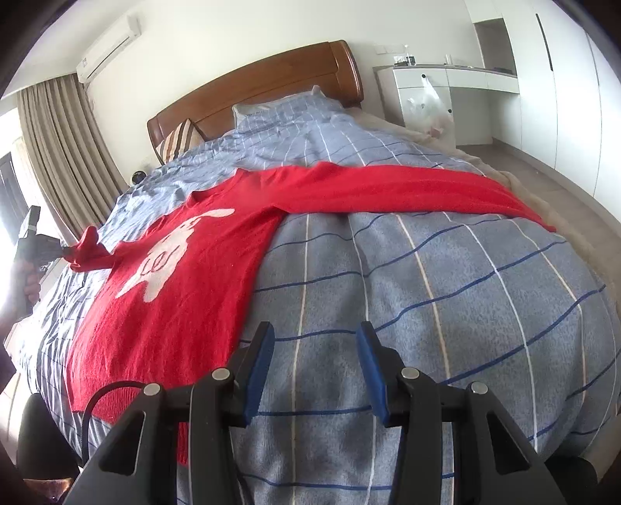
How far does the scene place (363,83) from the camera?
1488 millimetres

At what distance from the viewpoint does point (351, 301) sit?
0.17m

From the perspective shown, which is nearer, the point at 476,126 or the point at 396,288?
the point at 396,288

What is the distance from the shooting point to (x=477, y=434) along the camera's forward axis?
4.3 cm

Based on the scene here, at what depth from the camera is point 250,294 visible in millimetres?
197

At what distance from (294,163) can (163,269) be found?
1.007ft

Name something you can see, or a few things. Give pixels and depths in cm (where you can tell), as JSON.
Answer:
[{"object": "bunched cuff", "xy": [87, 248]}, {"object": "sweater", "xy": [185, 302], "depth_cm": 20.3}]

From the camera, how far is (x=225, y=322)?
0.17 m

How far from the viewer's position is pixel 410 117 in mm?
1272

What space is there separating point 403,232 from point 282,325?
0.12 m

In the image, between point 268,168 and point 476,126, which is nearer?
point 268,168

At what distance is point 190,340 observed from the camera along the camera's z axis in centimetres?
16.8

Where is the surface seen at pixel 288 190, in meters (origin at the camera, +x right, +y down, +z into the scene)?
(-0.038, -0.111, 0.338)

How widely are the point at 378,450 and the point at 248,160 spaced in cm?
71.9

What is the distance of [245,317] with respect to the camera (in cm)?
17.9

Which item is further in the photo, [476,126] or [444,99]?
[476,126]

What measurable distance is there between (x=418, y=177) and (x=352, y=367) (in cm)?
22.1

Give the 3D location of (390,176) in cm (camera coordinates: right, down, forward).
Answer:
(9.3, -11.0, 26.9)
